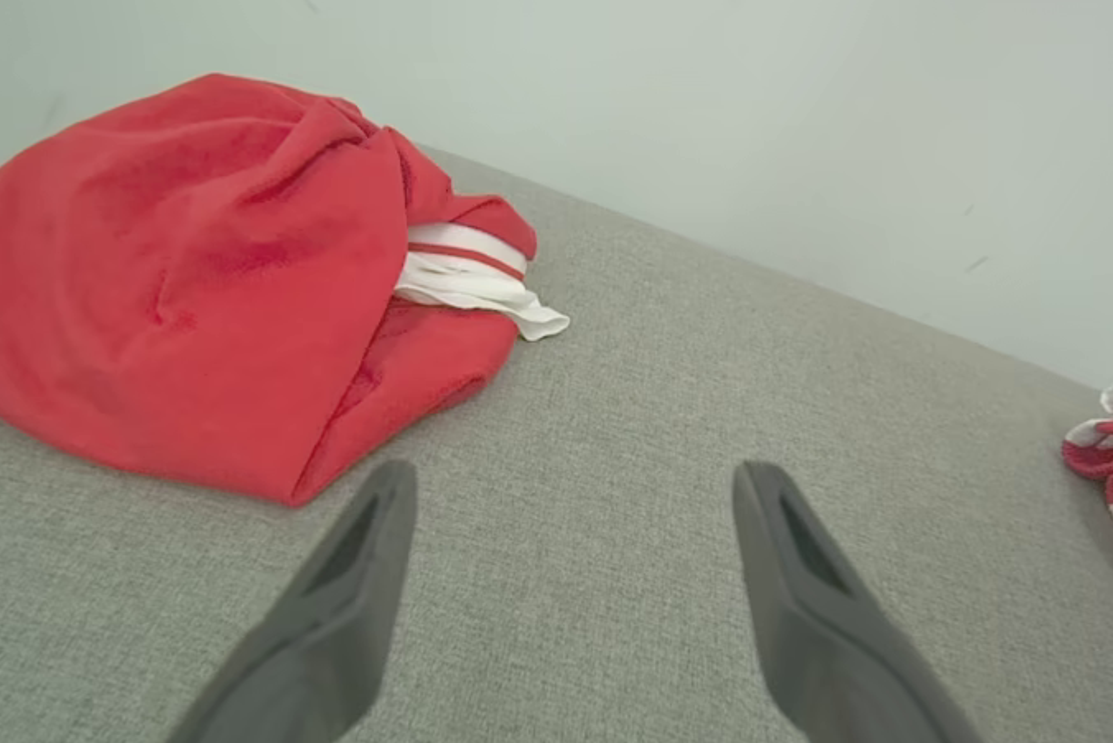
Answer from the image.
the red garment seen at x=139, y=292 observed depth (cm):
23.1
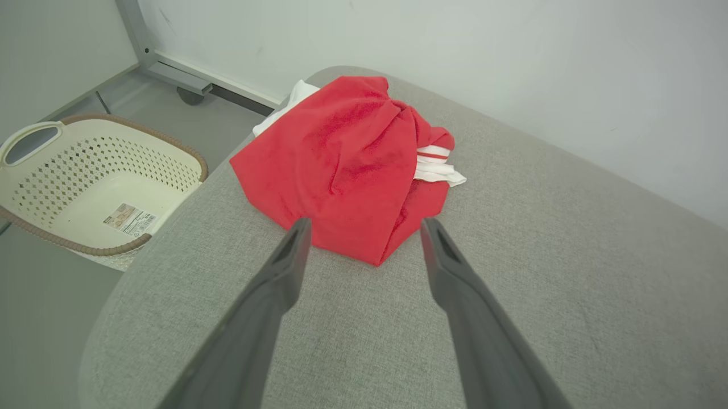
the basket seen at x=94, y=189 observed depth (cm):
53.5
